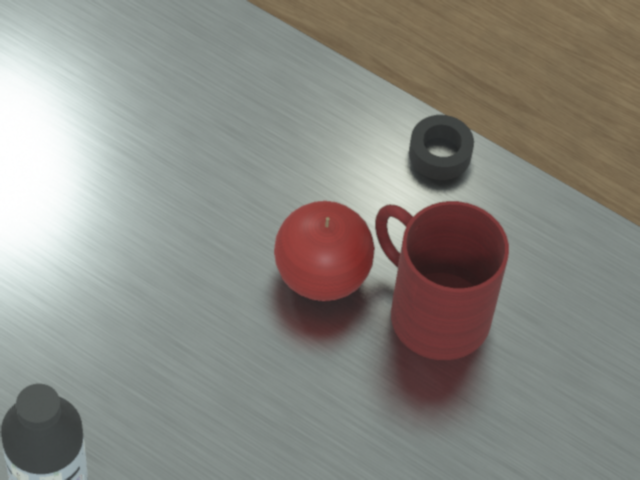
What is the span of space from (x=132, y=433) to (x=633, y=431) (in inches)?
15.01

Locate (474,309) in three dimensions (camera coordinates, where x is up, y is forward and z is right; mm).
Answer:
(-52, 1505, 115)

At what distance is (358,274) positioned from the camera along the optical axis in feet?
5.076

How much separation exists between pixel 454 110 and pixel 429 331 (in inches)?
50.29

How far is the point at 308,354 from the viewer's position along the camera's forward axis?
1561mm

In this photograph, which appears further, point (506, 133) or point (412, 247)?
point (506, 133)

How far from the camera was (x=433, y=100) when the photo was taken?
278.8cm

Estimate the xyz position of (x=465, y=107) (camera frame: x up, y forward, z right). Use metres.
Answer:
(0.183, 2.785, 0.201)

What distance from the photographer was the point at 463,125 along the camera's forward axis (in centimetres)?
166.1

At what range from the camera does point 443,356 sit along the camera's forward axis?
1.560 m

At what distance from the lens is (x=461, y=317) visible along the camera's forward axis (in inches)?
59.45

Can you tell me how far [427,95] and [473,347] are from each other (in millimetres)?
1262

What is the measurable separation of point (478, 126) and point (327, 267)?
1266 mm

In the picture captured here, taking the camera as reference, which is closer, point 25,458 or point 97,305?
point 25,458

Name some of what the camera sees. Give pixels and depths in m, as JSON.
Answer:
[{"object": "mug", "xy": [446, 260], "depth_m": 1.586}]

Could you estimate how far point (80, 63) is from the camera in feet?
5.570

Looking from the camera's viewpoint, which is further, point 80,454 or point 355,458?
point 355,458

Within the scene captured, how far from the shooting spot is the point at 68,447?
1402 millimetres
